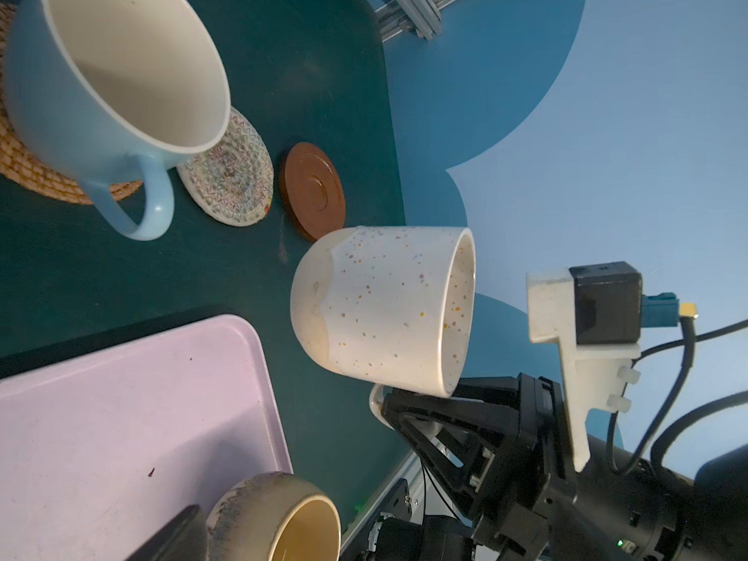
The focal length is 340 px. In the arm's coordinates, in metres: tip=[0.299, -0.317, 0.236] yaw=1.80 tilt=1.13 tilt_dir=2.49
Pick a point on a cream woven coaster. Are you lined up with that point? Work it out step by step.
Cream woven coaster: at (230, 180)
Spot straight below the gripper: (64, 443)
Error right in the image: about 0.093 m
Error up in the image: about 0.202 m
Image right, in the arm's axes = (cos(yaw), sin(yaw)) = (cos(1.80), sin(1.80)) = (-0.227, 0.974)
Image up, in the arm's axes = (-sin(yaw), cos(yaw)) = (-0.974, -0.227)
Move = error right * image right + error up * image up = 0.093 * (-0.227, 0.974) + 0.202 * (-0.974, -0.227) = (-0.218, 0.045) m
New position = tip + move = (0.299, -0.317) + (-0.218, 0.045) = (0.081, -0.272) m
Distance to move = sqrt((-0.218)^2 + 0.045^2) = 0.223 m
Lined up (within 0.02 m)? 0.223 >= 0.02, so no
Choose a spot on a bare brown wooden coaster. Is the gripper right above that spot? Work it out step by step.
Bare brown wooden coaster: at (313, 189)
Spot straight below the gripper: (64, 443)
Error right in the image: about 0.199 m
Error up in the image: about 0.242 m
Image right, in the arm's axes = (cos(yaw), sin(yaw)) = (cos(1.80), sin(1.80)) = (-0.227, 0.974)
Image up, in the arm's axes = (-sin(yaw), cos(yaw)) = (-0.974, -0.227)
Move = error right * image right + error up * image up = 0.199 * (-0.227, 0.974) + 0.242 * (-0.974, -0.227) = (-0.281, 0.139) m
New position = tip + move = (0.299, -0.317) + (-0.281, 0.139) = (0.018, -0.178) m
Distance to move = sqrt((-0.281)^2 + 0.139^2) = 0.313 m
Lined up (within 0.02 m)? 0.313 >= 0.02, so no
